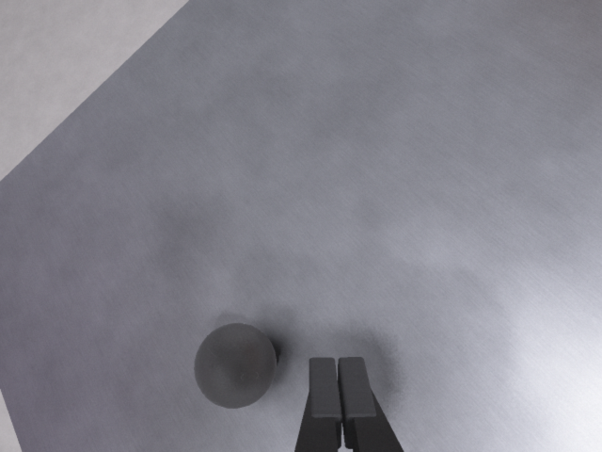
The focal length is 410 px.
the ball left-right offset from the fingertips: left: 4.0 cm
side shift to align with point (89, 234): left: 15.7 cm
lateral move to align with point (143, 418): left: 9.9 cm
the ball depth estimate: 18.1 cm
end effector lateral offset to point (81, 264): left: 15.9 cm
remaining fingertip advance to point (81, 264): 14.7 cm
